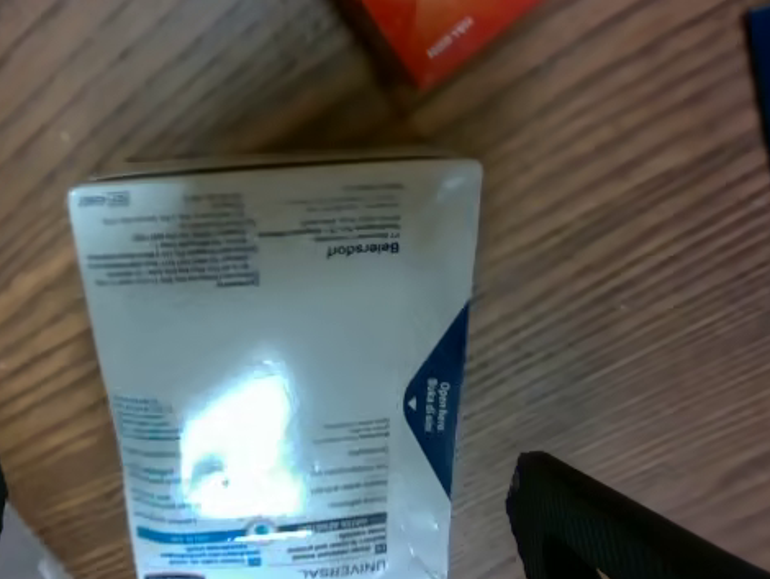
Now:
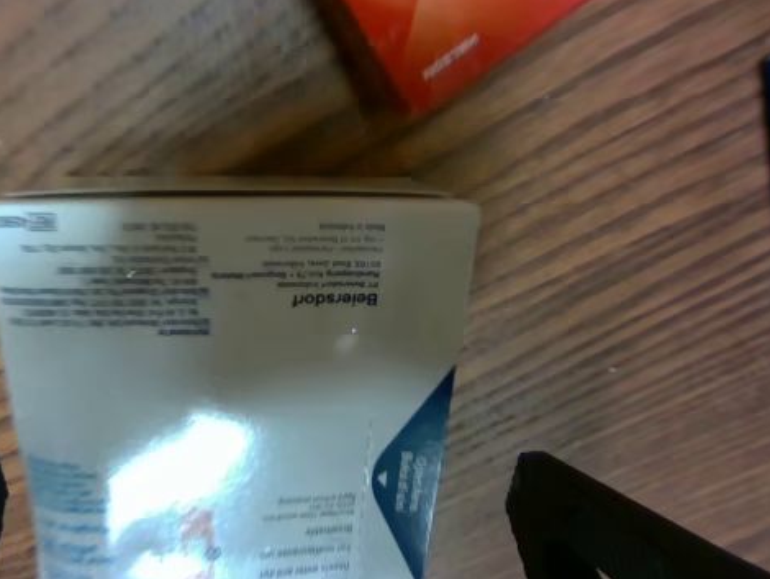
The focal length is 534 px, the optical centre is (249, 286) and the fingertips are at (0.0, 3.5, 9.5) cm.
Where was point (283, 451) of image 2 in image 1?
[325, 383]
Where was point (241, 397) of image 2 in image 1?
[288, 339]
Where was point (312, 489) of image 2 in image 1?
[351, 416]
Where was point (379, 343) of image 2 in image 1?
[401, 287]
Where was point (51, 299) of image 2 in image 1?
[128, 262]
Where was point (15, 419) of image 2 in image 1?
[101, 367]
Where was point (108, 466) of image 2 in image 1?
[181, 401]
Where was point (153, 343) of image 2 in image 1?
[213, 294]
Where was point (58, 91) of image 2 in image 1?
[115, 89]
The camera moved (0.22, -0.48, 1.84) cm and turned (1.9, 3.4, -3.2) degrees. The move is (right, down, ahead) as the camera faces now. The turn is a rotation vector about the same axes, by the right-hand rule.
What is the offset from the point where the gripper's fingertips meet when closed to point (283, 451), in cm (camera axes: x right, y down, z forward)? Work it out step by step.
In image 1: (325, 383)
Lens distortion: small
Corrected for the turn = (325, 383) rotated by (-1.9, -3.4, 3.2) degrees = (287, 404)
Shift in y = 404 - 451 = -47 px
Pixels from centre = 404 - 286 = 118 px
Depth = (focal length × move down - pixels from centre × move ahead) / shift = (534 × (-0.48) - 118 × 1.84) / (-47) = (-256.32 - 217.12) / (-47) = -473.44 / (-47) = 10.1 cm
Right of the camera = (x - centre x) × depth / focal length = (283 - 249) × 10.1 / 534 = 0.6 cm
Down from the camera = (y - centre y) × depth / focal length = (451 - 286) × 10.1 / 534 = 3.1 cm
Offset = (right, down, depth) - fingertips = (0.6, 3.1, 10.1) - (0.0, 3.5, 9.5) = (0.6, -0.4, 0.6) cm
Is that point where the fingertips would close? maybe
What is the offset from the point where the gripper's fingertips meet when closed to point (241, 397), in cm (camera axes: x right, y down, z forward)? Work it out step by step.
In image 1: (288, 339)
Lens distortion: small
Corrected for the turn = (288, 339) rotated by (-1.9, -3.4, 3.2) degrees = (253, 358)
Shift in y = 358 - 397 = -39 px
Pixels from centre = 358 - 286 = 72 px
Depth = (focal length × move down - pixels from centre × move ahead) / shift = (534 × (-0.48) - 72 × 1.84) / (-39) = (-256.32 - 132.48) / (-39) = -388.8 / (-39) = 10.0 cm
Right of the camera = (x - centre x) × depth / focal length = (241 - 249) × 10.0 / 534 = -0.1 cm
Down from the camera = (y - centre y) × depth / focal length = (397 - 286) × 10.0 / 534 = 2.1 cm
Offset = (right, down, depth) - fingertips = (-0.1, 2.1, 10.0) - (0.0, 3.5, 9.5) = (-0.1, -1.4, 0.5) cm
Is that point where the fingertips would close? maybe
